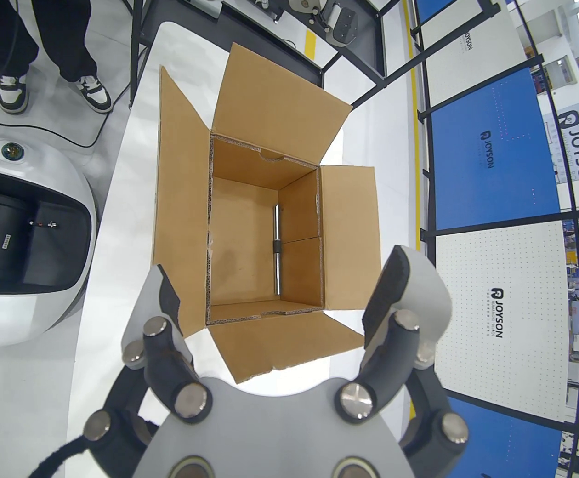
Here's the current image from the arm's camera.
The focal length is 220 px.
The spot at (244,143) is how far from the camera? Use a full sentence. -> By my estimate, the spot at (244,143) is 373 mm from the camera.
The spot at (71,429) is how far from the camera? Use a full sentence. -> By my estimate, the spot at (71,429) is 312 mm from the camera.
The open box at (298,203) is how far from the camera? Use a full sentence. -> By my estimate, the open box at (298,203) is 518 mm from the camera.
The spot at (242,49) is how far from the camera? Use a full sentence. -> By my estimate, the spot at (242,49) is 280 mm from the camera.
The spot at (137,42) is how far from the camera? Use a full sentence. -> By my estimate, the spot at (137,42) is 627 mm from the camera.
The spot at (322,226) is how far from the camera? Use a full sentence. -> By my estimate, the spot at (322,226) is 451 mm from the camera.
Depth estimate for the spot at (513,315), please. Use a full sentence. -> In this image, the depth of the spot at (513,315) is roughly 1676 mm.
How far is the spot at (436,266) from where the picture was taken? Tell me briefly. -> The spot at (436,266) sits 2240 mm from the camera.
